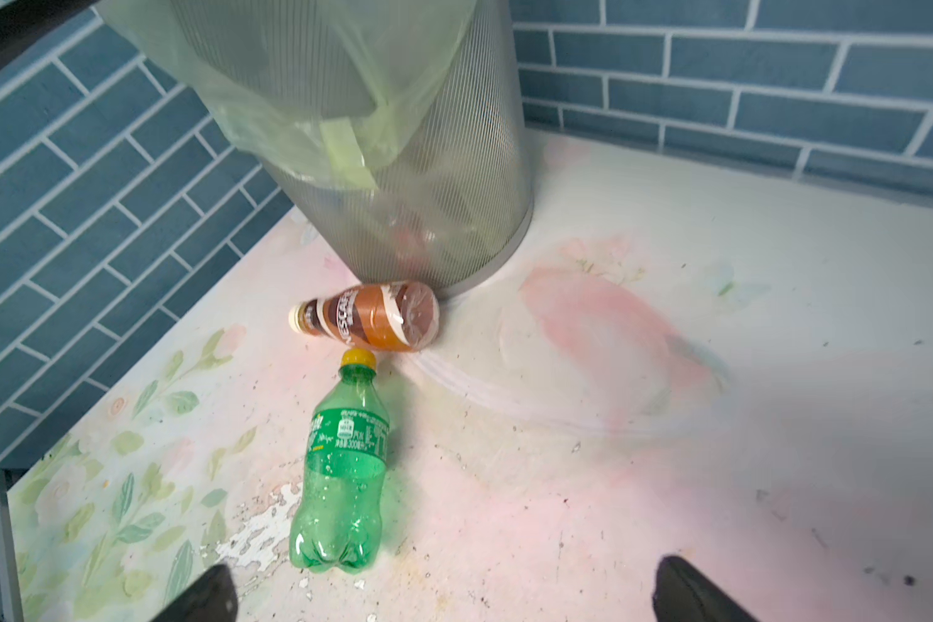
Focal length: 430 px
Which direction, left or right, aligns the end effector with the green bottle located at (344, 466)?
Left.

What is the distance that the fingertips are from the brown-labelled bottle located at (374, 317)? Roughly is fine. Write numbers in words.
Two hundred eighty-two millimetres.

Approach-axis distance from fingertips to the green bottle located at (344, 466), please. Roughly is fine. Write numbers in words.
One hundred seventy-two millimetres.

